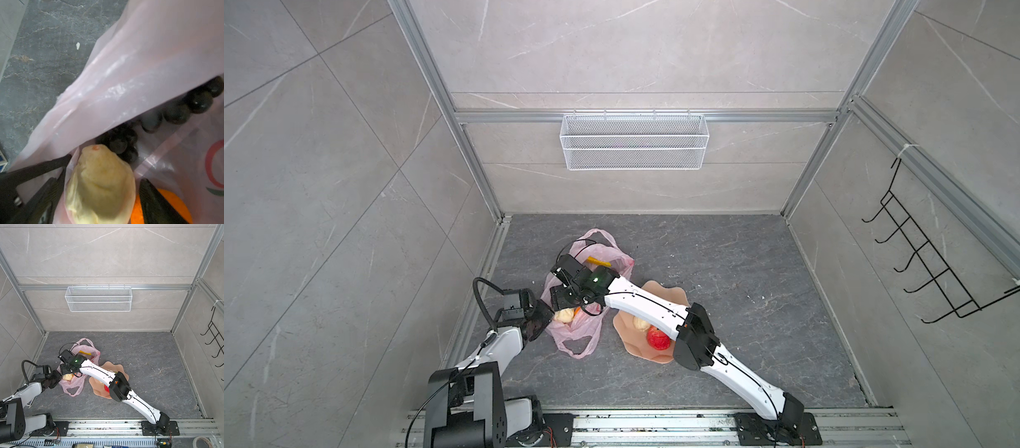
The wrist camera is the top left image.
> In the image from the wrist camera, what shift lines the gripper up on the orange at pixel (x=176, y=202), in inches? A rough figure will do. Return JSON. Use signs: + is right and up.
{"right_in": 3, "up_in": -1}
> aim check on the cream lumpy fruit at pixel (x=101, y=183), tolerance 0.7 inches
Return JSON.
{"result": true}
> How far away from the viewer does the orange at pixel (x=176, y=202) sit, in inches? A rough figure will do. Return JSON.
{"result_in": 5}
